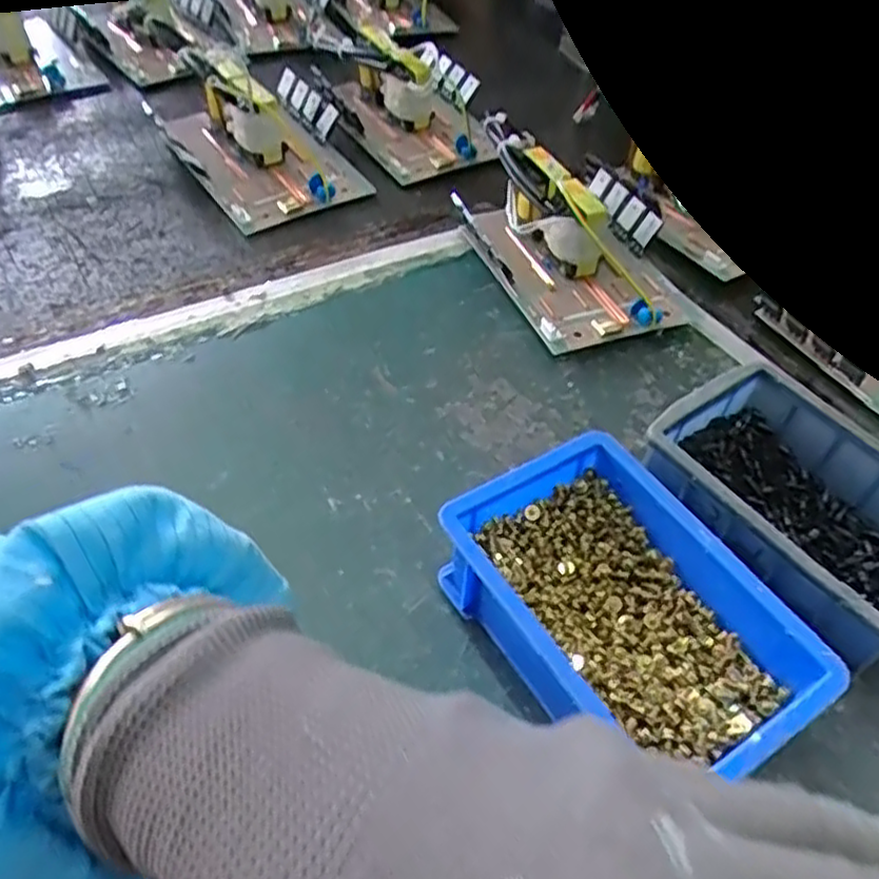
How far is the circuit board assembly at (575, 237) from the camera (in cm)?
51.4
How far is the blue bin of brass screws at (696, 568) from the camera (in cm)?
31.4
